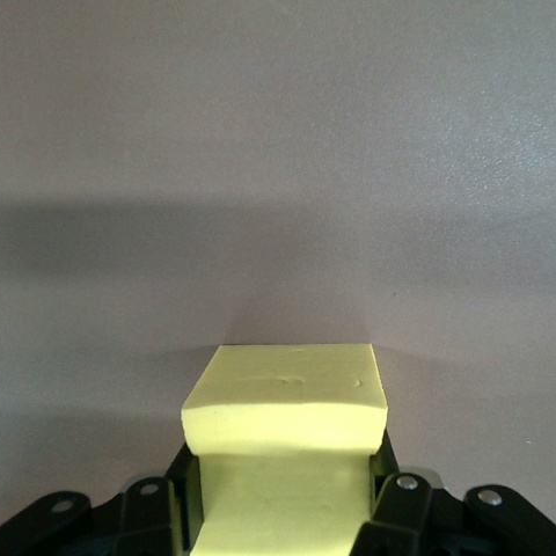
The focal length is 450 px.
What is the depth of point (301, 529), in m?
0.135
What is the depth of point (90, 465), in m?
0.199
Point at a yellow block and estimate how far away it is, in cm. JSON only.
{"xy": [284, 422], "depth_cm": 13.0}
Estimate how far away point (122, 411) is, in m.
0.193
